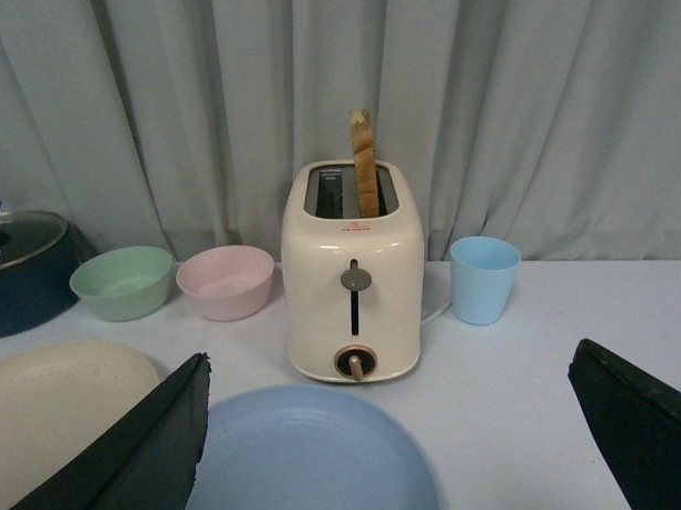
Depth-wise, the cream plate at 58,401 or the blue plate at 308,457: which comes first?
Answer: The blue plate
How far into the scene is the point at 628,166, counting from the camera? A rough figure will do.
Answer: Around 53 cm
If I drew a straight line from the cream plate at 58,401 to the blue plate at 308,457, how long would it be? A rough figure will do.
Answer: Around 25 cm
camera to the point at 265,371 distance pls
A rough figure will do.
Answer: Around 45 cm
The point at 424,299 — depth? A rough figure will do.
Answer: Around 55 cm
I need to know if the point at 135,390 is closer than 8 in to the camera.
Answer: Nope
